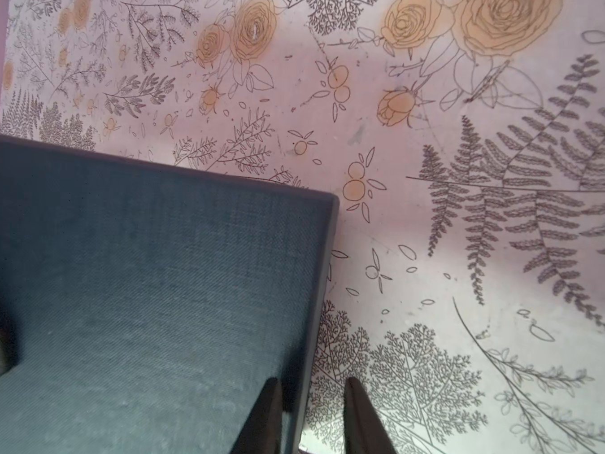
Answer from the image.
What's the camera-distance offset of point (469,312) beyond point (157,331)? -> ~2.5 cm
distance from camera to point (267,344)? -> ~9.6 cm
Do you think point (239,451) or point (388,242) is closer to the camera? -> Point (239,451)
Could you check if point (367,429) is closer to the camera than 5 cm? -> No
